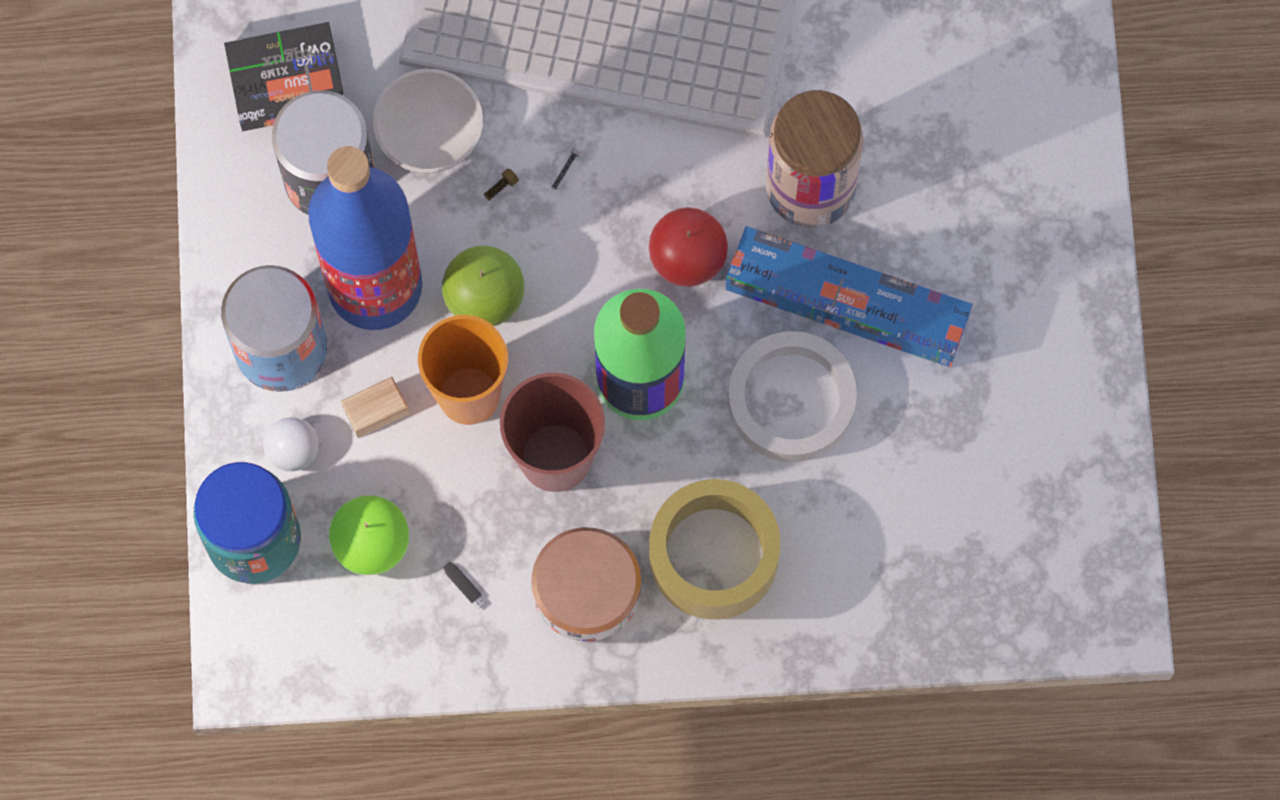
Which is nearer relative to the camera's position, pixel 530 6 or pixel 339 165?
pixel 339 165

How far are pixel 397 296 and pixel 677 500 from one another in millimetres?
270

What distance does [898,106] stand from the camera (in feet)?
10.80

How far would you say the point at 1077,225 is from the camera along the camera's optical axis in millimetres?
3267

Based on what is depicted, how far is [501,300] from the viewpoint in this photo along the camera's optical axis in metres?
3.20

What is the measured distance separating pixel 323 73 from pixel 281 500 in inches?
15.06

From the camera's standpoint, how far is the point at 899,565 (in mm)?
3195

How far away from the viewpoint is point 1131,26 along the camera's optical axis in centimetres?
406.0

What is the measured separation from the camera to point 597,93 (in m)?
3.28

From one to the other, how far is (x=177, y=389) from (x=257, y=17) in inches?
28.77

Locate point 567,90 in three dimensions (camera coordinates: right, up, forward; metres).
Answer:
(-0.058, 0.249, 3.283)

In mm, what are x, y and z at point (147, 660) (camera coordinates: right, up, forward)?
(-470, -248, 3897)

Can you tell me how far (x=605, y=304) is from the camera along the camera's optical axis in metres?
3.11

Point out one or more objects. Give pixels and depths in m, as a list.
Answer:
- block (375, 407): 3.204 m

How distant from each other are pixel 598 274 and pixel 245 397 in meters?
0.30

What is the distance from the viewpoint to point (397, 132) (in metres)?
3.28

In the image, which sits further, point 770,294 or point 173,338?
point 173,338

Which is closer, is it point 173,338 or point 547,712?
point 547,712
